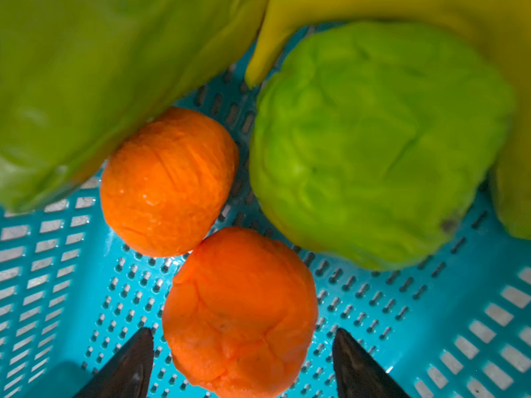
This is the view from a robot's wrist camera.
(1) If a cover slid in from the right edge of the image, would the bumpy green fruit seen at (386,108) be hidden before or after the small orange seen at (170,171)?
A) before
B) after
Solution: A)
(2) In this frame rotated by 180 degrees, is the small orange seen at (170,171) to the right or left of the bumpy green fruit seen at (386,108)?
A) right
B) left
Solution: A)
